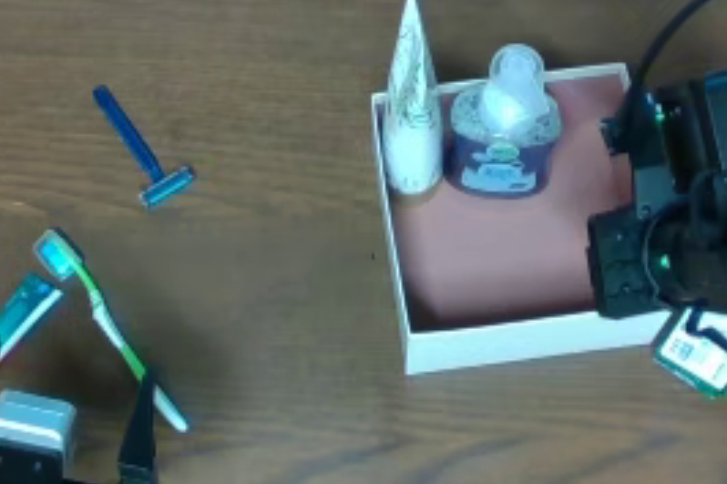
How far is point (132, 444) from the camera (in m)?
0.710
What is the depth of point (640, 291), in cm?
74.8
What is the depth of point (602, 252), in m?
0.742
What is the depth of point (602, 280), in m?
0.743
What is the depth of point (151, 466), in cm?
70.2
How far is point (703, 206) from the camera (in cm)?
70.6
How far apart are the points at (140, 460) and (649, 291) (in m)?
0.315
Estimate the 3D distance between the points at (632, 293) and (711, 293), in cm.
13.5
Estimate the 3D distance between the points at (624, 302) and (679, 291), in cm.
4.3
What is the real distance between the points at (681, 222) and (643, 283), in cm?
6.0
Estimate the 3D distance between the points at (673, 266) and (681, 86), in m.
0.107
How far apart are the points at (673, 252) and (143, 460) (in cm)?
31.9
